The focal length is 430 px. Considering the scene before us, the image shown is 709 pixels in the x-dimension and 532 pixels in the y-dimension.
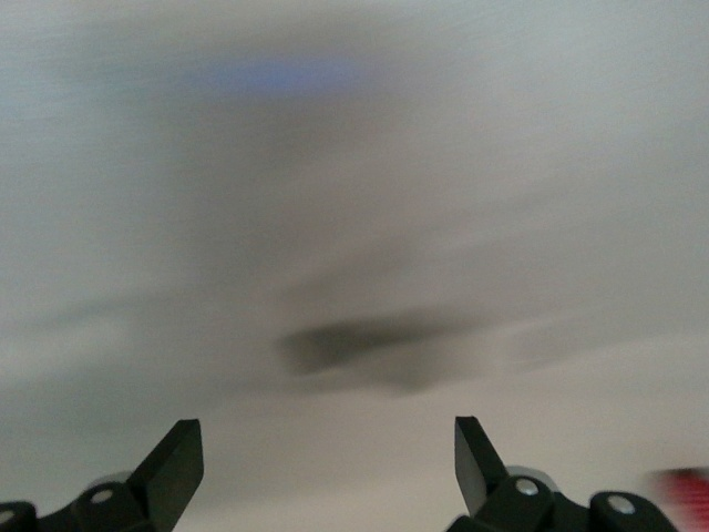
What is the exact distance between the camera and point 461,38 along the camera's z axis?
12.1 centimetres

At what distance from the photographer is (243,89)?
129 millimetres

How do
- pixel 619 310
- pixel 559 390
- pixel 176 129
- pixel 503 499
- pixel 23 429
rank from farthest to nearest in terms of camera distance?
pixel 23 429
pixel 559 390
pixel 619 310
pixel 176 129
pixel 503 499

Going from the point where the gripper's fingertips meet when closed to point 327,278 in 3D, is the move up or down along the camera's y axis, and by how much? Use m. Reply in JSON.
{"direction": "up", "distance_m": 0.056}

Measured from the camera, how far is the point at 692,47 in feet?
0.394

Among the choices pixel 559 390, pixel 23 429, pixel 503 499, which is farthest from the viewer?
pixel 23 429

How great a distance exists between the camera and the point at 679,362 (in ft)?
0.588

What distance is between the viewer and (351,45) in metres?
0.122

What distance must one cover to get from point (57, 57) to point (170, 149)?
3.9 centimetres

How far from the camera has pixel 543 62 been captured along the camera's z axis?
0.404ft

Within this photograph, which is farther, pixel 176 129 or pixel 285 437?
pixel 285 437

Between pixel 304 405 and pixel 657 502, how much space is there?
199 mm

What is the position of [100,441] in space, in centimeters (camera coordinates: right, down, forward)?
(-13.0, 8.8, 21.4)

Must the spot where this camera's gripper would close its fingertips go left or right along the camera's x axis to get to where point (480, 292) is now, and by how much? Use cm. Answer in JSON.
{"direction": "right", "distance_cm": 5.8}

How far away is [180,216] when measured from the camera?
15.1 centimetres

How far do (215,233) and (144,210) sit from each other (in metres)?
0.025

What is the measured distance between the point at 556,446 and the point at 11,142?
10.07 inches

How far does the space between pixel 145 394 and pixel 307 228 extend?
116mm

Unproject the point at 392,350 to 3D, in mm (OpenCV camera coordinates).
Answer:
(15, 35, 180)

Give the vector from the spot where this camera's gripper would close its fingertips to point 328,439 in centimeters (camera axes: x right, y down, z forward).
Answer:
(-0.3, 2.4, 4.5)

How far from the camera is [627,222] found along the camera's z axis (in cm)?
14.8

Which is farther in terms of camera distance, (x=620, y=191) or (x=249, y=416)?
(x=249, y=416)

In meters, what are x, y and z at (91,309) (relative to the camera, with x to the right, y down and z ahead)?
(-0.108, 0.017, 0.172)

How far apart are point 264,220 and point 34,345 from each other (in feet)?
0.399

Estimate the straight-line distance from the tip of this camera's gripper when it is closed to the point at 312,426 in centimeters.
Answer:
4.5

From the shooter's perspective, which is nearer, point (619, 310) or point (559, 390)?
point (619, 310)

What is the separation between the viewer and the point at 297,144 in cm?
13.7
